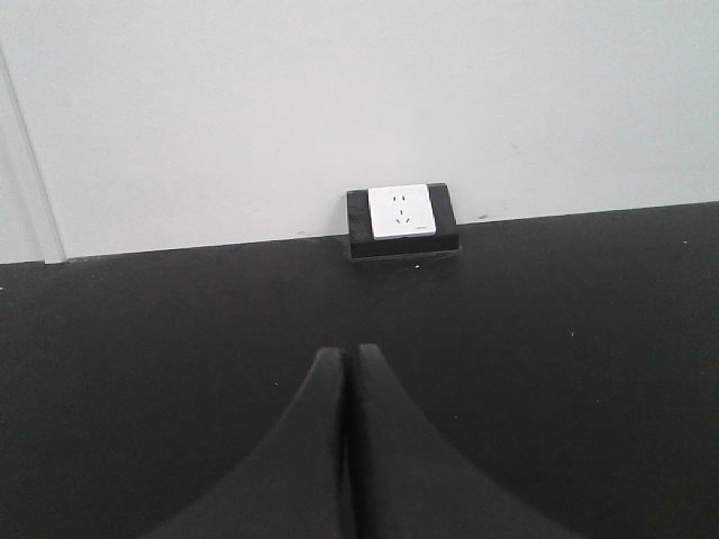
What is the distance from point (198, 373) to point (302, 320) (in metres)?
0.130

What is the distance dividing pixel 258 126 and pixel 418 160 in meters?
0.232

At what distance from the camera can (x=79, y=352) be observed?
59.6 centimetres

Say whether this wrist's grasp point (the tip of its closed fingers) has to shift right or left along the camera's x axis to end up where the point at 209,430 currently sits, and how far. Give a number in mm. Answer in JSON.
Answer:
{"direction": "left", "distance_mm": 116}

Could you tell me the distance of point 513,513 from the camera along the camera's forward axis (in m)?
0.061

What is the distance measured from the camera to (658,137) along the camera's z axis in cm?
79.6

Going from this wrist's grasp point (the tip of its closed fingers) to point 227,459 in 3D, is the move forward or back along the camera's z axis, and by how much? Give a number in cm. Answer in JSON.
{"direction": "forward", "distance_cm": 31.6}

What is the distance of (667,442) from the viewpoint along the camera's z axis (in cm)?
41.4

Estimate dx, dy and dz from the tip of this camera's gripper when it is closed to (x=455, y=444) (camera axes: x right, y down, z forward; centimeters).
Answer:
(8.5, 12.6, 31.0)

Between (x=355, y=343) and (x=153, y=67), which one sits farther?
(x=153, y=67)

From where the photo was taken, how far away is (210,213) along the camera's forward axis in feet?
2.697

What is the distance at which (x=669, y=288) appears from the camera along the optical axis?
0.620 metres

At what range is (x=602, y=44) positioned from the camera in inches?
29.11

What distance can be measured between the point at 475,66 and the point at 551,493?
55.2 centimetres

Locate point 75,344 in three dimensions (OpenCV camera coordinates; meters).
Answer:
(-0.298, 0.111, 0.612)

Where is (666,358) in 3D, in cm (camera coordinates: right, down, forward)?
(29.2, 10.5, 50.5)

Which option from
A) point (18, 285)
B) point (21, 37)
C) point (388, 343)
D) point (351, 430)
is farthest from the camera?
point (18, 285)

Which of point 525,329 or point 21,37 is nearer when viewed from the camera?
point 525,329

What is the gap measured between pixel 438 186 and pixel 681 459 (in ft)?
1.573

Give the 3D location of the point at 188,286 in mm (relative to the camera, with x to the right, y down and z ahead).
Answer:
(-205, 56, 716)

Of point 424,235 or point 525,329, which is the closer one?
point 525,329

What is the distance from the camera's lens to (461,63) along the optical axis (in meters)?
0.744

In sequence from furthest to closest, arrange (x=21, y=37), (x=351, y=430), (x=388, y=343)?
(x=21, y=37), (x=388, y=343), (x=351, y=430)

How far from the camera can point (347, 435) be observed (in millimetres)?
103

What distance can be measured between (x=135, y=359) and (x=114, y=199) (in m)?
0.319

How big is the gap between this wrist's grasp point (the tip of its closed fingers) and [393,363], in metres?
0.423

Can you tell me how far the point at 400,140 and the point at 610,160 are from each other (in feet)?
1.016
